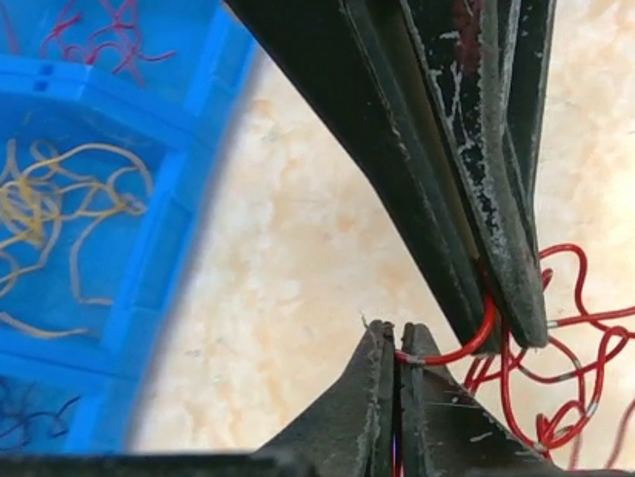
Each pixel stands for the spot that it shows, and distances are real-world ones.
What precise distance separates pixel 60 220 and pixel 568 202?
14.05 inches

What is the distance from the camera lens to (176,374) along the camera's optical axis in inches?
17.57

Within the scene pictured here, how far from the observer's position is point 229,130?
483 mm

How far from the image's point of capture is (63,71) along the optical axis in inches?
15.77

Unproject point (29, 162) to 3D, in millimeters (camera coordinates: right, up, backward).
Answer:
(-218, 58, -539)

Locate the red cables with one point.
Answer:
(598,333)

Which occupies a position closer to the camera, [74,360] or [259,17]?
[259,17]

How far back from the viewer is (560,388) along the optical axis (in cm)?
35.0

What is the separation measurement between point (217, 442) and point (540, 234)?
0.24 meters

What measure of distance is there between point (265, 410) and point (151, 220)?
0.14m

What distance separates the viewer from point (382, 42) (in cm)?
9.5

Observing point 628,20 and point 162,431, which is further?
point 162,431

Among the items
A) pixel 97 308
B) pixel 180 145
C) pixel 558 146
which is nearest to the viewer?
pixel 558 146

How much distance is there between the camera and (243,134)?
0.48m

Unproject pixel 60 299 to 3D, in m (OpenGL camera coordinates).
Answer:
(-0.180, -0.043, -0.494)

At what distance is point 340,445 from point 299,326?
34.0cm

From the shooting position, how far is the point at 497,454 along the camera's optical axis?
7.6 cm

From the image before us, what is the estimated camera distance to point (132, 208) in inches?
19.31
